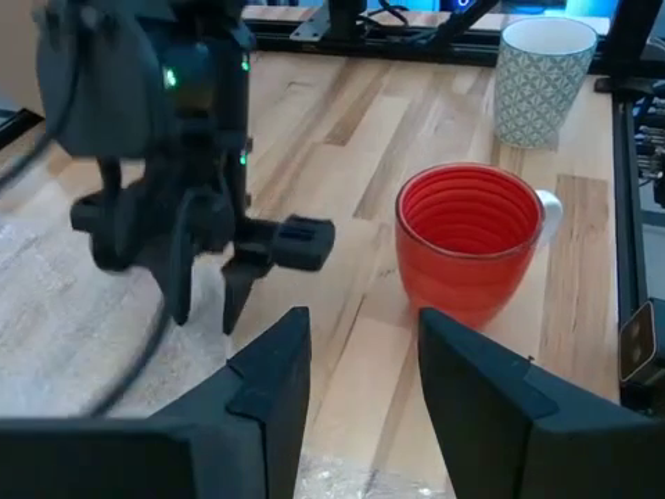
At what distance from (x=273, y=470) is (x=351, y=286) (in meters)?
0.313

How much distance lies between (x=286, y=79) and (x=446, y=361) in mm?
624

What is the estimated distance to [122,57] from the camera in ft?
0.635

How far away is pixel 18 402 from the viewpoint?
1.080 feet

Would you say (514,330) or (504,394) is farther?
(514,330)

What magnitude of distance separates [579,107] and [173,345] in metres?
0.510

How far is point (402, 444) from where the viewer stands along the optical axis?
28.7cm

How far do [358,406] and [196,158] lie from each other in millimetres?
193

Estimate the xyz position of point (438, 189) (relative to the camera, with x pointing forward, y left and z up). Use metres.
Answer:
(0.315, -0.074, 0.042)

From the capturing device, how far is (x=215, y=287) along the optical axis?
1.279 feet

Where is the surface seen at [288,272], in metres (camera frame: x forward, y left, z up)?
(0.395, 0.039, -0.020)

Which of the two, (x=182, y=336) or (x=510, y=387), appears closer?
(x=510, y=387)

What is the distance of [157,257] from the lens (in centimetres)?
25.3

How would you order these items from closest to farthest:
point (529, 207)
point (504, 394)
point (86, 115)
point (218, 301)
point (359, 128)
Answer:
point (504, 394) → point (86, 115) → point (529, 207) → point (218, 301) → point (359, 128)

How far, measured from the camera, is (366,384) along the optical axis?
317 millimetres

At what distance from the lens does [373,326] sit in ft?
1.145

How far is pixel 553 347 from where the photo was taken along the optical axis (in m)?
0.324

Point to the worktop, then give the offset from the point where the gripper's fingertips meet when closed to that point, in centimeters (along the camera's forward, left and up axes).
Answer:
[362, 368], offset (21.6, -1.3, -6.6)
